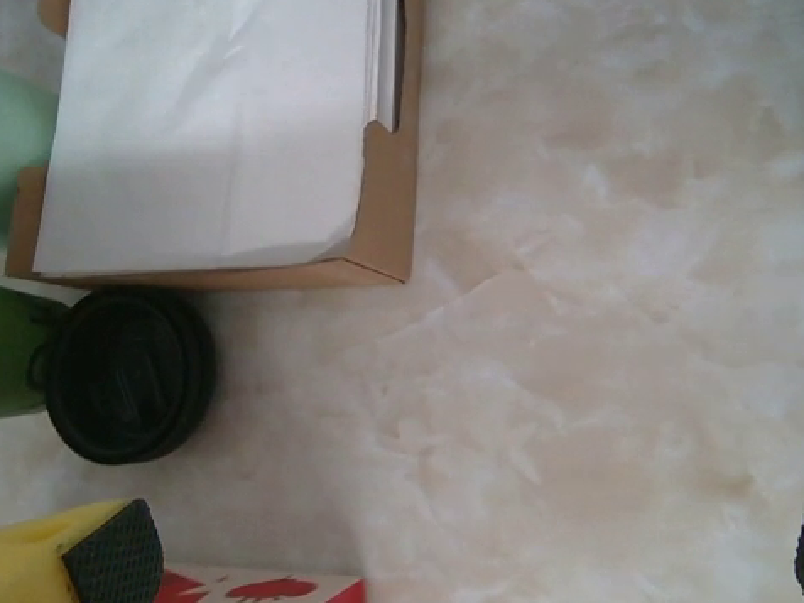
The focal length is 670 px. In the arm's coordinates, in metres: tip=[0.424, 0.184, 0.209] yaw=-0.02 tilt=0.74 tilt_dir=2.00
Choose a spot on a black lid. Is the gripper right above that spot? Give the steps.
Black lid: pixel (129, 363)
Where the gripper would land: (654, 457)
Offset right in the image ≈ -0.266 m
Offset up in the image ≈ 0.046 m
Image right, in the arm's axes = (cos(yaw), sin(yaw)) = (cos(-0.02), sin(-0.02)) = (1.000, -0.020)
Image up, in the arm's axes = (-sin(yaw), cos(yaw)) = (0.020, 1.000)
Move = offset right * image right + offset up * image up = -0.266 * (1.000, -0.020) + 0.046 * (0.020, 1.000) = (-0.265, 0.051) m
Goal = tip + move = (0.424, 0.184) + (-0.265, 0.051) = (0.159, 0.235) m
Distance to move = sqrt((-0.265)^2 + 0.051^2) = 0.270 m
Lined up (within 0.02 m)? 0.270 >= 0.02, so no
